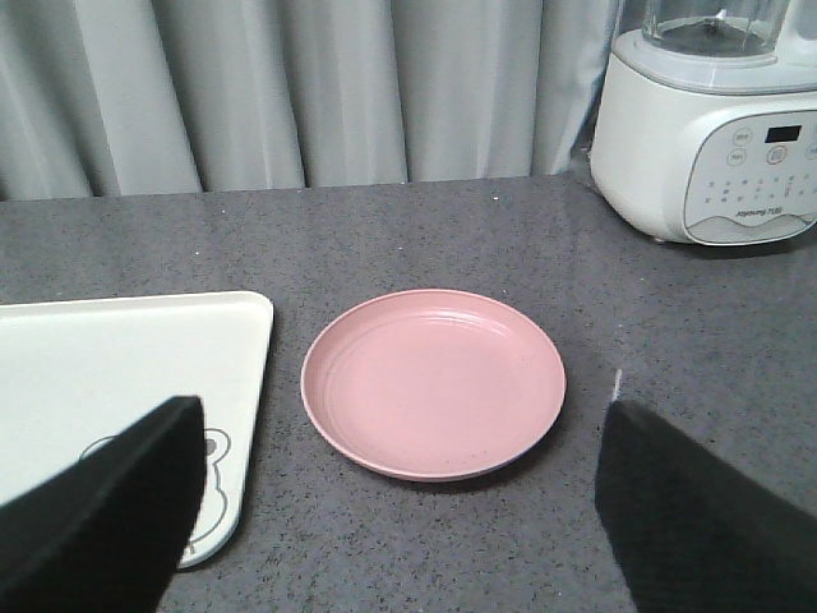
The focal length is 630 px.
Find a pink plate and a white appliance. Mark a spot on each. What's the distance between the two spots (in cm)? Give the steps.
Pink plate: pixel (429, 383), depth ≈ 50.0 cm
White appliance: pixel (705, 152), depth ≈ 56.2 cm
Difference in the image plane ≈ 31.4 cm
Depth difference = 56.2 - 50.0 = 6.2 cm
Total distance = √(difference in the image plane² + depth difference²) = √(31.4² + 6.2²) = 32.0 cm
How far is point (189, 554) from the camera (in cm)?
38.9
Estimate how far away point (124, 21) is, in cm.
66.2
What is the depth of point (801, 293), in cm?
59.1
